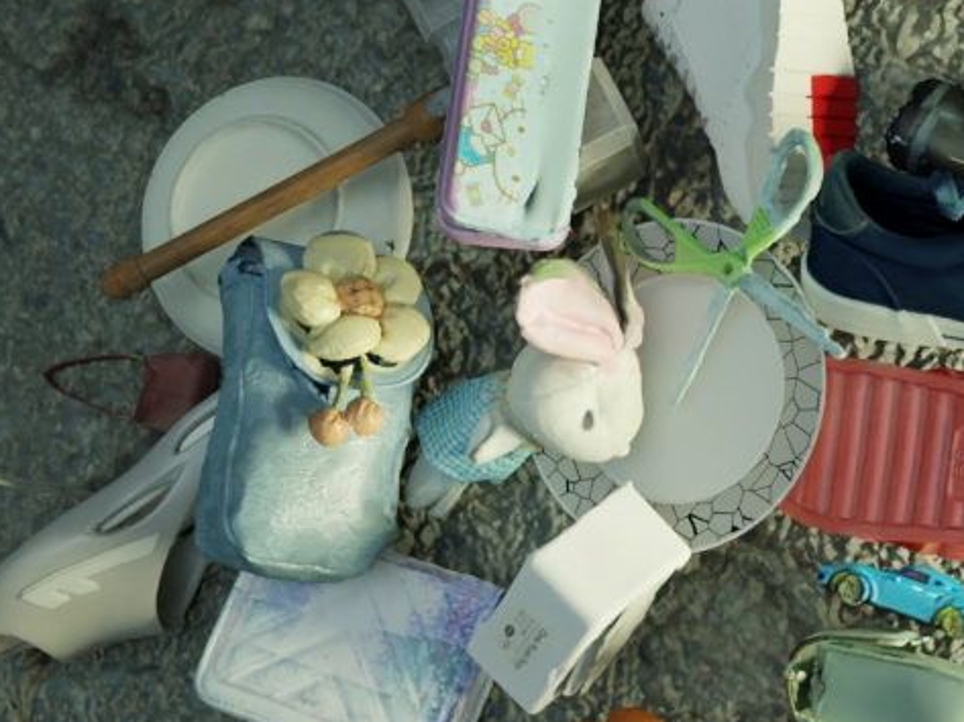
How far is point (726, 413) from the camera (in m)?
1.048
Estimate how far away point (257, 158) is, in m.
1.130
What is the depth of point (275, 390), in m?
0.967
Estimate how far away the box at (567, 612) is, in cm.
101.7
